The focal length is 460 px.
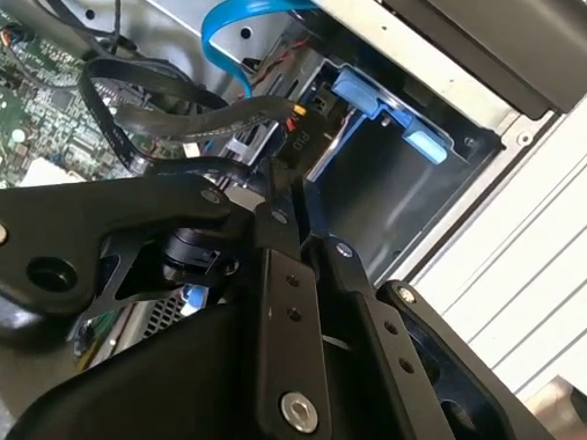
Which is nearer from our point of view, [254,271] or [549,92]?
[254,271]

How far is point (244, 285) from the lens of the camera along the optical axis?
0.10 metres

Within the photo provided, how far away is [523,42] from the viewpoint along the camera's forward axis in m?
0.14

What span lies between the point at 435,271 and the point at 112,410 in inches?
13.62

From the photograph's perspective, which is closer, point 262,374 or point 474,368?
point 262,374

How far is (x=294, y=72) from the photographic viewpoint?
0.583 feet

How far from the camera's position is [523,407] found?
100mm

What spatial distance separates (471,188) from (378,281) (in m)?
0.05

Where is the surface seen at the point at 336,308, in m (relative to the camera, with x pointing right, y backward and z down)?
(0.010, -0.108, 0.020)

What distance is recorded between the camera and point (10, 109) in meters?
0.29

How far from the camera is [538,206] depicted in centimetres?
35.5

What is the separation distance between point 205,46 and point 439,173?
0.344 feet

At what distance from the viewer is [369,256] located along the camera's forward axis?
0.21 metres

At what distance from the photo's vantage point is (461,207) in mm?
170

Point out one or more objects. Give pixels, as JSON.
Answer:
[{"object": "disk wire", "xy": [294, 139]}]

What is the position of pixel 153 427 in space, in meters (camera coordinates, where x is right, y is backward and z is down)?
(-0.019, -0.062, 0.029)

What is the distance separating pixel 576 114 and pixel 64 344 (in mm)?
357

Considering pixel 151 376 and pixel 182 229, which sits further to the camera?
pixel 182 229
